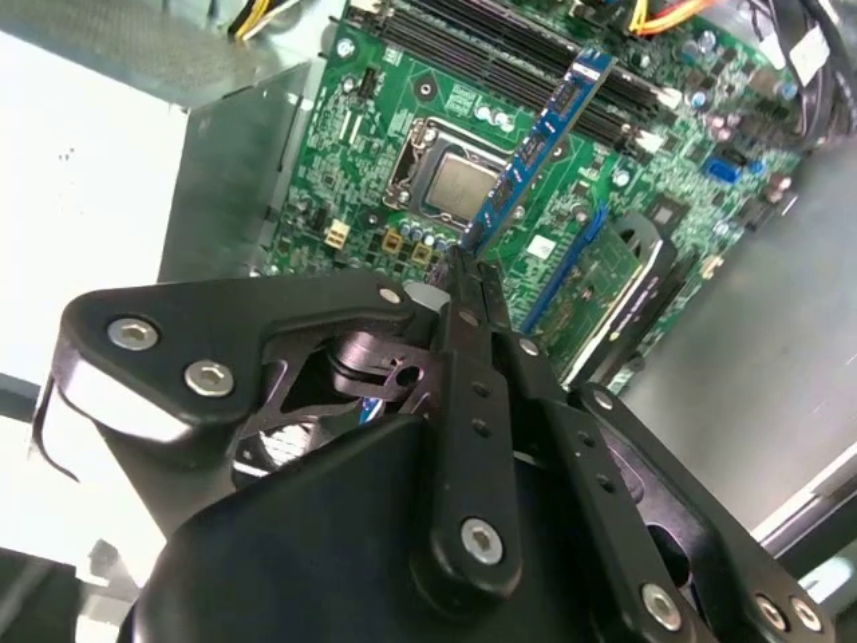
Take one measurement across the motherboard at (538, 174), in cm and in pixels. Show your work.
True size ~ 24.7 cm
Edge pixels: (313, 110), (746, 233)
Size in pixels = sqrt((746 - 313)**2 + (233 - 110)**2) = 450 px
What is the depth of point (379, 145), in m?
0.281
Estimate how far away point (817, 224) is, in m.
0.257
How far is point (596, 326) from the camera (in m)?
0.249
